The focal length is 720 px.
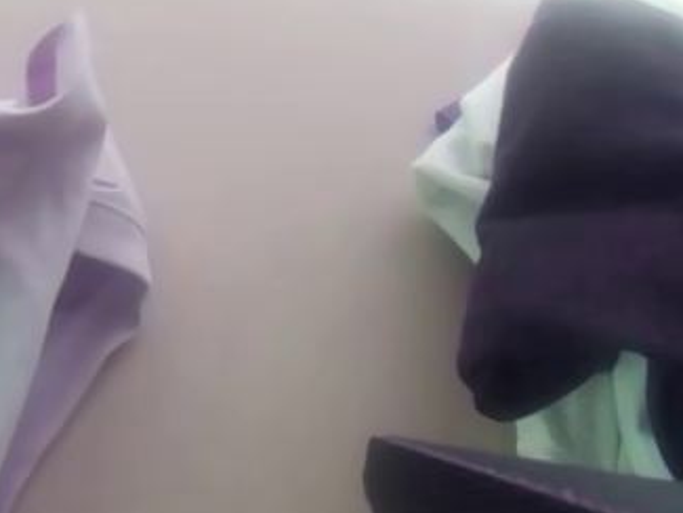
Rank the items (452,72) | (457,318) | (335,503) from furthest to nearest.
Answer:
(452,72) > (457,318) > (335,503)

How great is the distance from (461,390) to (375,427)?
0.040m

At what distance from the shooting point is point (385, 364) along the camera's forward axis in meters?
0.281

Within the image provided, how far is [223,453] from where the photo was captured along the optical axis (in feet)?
0.820

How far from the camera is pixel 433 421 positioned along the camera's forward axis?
0.905 ft

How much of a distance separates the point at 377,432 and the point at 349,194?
3.98 inches

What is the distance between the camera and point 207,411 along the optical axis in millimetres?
255

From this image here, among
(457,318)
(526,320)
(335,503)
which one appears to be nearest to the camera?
(526,320)

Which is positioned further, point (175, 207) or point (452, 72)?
point (452, 72)

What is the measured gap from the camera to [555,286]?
209 mm

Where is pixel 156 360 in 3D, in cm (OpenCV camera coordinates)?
(-6.7, 3.8, 25.8)

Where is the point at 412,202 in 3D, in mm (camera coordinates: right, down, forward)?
(32, -23, 316)

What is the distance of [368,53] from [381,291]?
12.4 cm

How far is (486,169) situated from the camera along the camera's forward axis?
27.5cm

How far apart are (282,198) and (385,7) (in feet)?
0.439

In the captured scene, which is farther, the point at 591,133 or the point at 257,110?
the point at 257,110

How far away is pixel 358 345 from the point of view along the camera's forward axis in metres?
0.281

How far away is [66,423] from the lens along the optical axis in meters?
0.238

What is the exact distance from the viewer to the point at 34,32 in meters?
0.305

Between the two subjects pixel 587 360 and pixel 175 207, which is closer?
pixel 587 360

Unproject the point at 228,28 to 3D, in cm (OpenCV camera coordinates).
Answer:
(-5.1, -11.0, 33.2)

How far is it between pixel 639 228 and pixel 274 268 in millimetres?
143

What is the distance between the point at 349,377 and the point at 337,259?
0.049 metres
